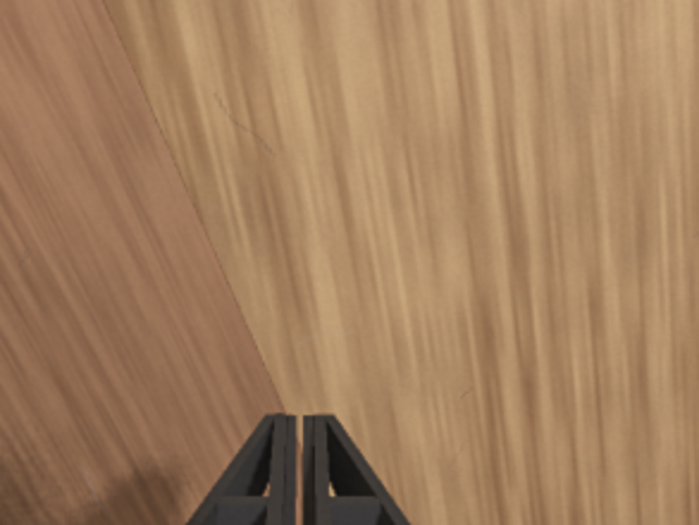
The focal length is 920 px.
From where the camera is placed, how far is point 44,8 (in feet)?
0.694

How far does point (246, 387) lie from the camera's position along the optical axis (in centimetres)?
25.2

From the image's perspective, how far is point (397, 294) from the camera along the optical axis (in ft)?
0.815

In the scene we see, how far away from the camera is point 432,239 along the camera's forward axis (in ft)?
0.798

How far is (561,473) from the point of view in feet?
0.901
